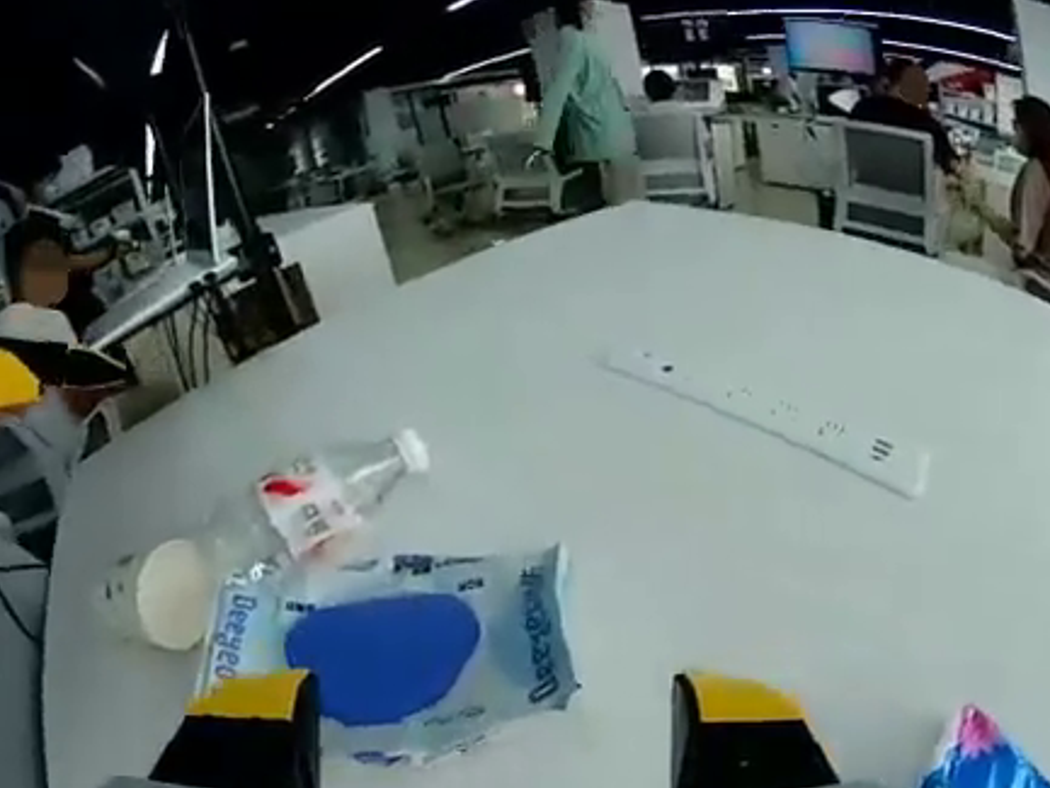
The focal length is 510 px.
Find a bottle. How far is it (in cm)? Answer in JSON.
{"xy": [301, 507], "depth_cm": 30.9}
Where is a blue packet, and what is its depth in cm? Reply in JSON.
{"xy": [432, 648], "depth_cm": 24.6}
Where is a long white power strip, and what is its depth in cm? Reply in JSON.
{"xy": [883, 459], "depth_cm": 28.1}
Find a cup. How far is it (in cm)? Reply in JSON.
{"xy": [156, 592], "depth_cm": 25.9}
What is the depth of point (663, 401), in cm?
39.2
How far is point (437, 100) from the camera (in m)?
4.474
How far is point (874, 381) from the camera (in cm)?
34.9
